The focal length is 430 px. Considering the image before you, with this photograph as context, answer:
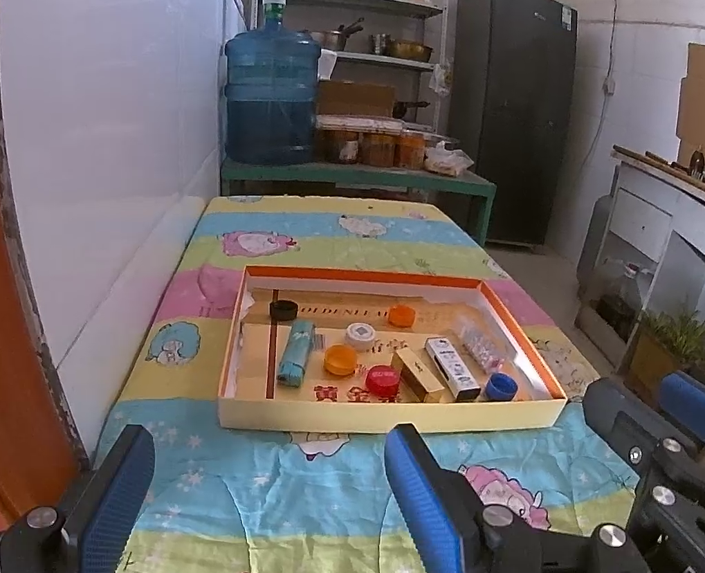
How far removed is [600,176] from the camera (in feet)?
6.694

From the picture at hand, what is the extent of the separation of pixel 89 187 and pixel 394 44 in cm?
218.2

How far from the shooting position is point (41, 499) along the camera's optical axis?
0.606ft

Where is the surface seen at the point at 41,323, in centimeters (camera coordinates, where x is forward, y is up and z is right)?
(20.3, -1.9, -18.3)

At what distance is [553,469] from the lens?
305 millimetres

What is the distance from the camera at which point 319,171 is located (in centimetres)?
113.8

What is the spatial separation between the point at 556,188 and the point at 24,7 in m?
2.704

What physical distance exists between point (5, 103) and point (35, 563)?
21.5 cm

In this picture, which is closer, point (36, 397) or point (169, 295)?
point (36, 397)

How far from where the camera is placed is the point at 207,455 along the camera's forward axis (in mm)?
276

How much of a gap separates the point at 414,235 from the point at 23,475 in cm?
67.8

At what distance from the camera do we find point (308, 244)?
0.651 meters

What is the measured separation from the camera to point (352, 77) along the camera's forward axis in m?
2.214

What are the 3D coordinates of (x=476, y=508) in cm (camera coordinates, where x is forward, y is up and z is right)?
(8.0, -4.6, 2.9)

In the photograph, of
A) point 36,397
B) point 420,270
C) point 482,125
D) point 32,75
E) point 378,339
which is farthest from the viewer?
point 482,125

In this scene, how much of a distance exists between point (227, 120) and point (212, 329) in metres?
0.892

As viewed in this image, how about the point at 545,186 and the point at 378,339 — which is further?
the point at 545,186

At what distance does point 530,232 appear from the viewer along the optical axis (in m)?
2.365

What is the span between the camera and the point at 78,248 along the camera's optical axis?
0.255 m

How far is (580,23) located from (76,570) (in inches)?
113.19

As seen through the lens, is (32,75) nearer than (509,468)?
Yes

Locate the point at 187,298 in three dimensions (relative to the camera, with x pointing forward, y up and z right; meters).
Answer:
(0.466, -0.013, -0.189)

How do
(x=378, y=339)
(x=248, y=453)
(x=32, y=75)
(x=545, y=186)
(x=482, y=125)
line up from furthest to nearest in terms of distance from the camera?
1. (x=545, y=186)
2. (x=482, y=125)
3. (x=378, y=339)
4. (x=248, y=453)
5. (x=32, y=75)
